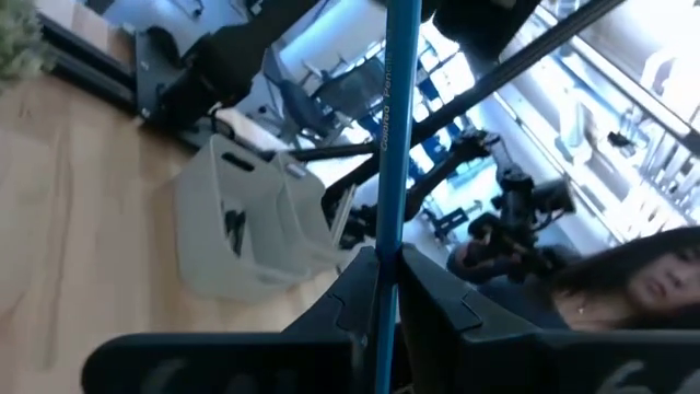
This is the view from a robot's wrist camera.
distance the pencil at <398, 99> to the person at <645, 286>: 70.8 centimeters
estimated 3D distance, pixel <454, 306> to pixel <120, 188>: 42.3 centimeters
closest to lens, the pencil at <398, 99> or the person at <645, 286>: The pencil
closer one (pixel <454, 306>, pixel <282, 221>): Pixel <454, 306>
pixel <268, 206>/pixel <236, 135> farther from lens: Pixel <236, 135>
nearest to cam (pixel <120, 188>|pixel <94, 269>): Pixel <94, 269>
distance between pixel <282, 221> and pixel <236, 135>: 22.9 centimeters
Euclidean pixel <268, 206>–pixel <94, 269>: 25.5 centimeters
